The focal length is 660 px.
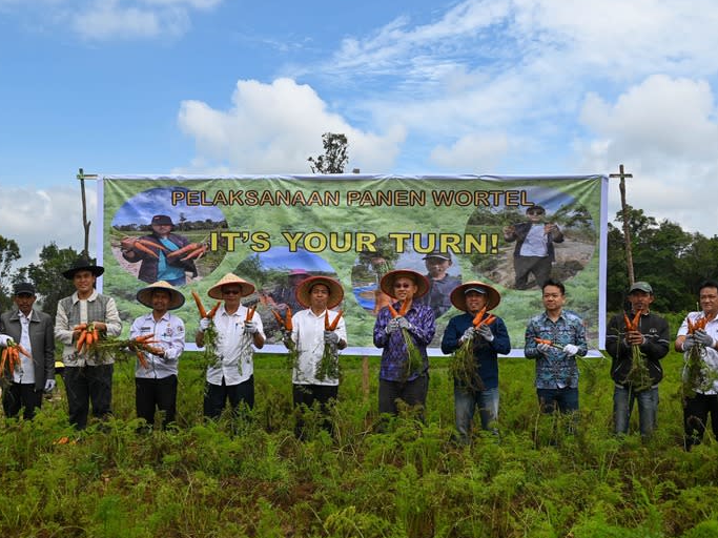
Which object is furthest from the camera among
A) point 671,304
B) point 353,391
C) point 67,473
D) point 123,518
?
point 671,304

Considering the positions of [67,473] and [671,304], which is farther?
[671,304]

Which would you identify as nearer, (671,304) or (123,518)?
(123,518)

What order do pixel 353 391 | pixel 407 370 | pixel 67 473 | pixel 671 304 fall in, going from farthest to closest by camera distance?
pixel 671 304, pixel 353 391, pixel 407 370, pixel 67 473

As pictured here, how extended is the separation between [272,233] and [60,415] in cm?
370

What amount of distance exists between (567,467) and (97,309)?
437 centimetres

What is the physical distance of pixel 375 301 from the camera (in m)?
8.30

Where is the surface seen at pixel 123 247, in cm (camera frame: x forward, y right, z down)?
(846, -304, -28)

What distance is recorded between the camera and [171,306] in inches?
271

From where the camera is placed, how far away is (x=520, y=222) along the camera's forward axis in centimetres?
829

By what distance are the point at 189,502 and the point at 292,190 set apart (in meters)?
4.77

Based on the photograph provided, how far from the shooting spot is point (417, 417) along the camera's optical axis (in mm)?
5793

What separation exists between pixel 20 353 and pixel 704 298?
20.3 ft

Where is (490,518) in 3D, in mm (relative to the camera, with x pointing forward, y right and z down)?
(4255, 839, 1596)

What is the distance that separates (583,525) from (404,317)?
2.58 meters

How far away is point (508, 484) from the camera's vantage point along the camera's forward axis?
4.30 meters

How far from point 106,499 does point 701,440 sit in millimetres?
4754

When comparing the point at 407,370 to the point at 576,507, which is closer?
the point at 576,507

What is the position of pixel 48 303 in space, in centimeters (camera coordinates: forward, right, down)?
(2264, -1076, 119)

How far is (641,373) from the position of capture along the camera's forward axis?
18.9ft

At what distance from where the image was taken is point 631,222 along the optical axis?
56089 mm

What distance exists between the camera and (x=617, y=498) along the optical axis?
4.26m

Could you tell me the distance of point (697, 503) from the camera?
425 cm
